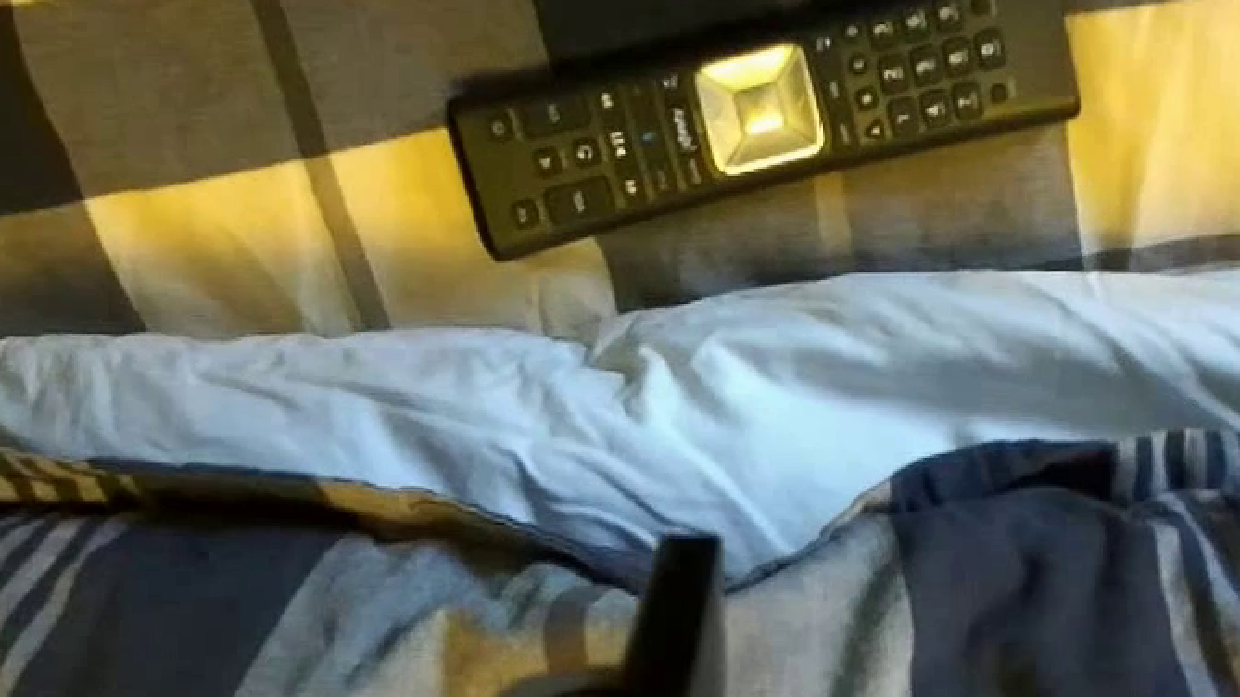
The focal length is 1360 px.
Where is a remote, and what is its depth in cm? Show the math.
Position in the image: (627, 149)
Endpoints: (463, 180), (1066, 24)
Size in pixels = sqrt((1066 - 463)^2 + (180 - 24)^2) = 623 px
True size ≈ 18.7 cm
Depth = focal length * true size / size in pixels = 1360 * 18.7 / 623 = 40.8 cm
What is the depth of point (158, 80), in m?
0.418
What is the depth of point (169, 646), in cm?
30.0
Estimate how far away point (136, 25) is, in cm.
41.4
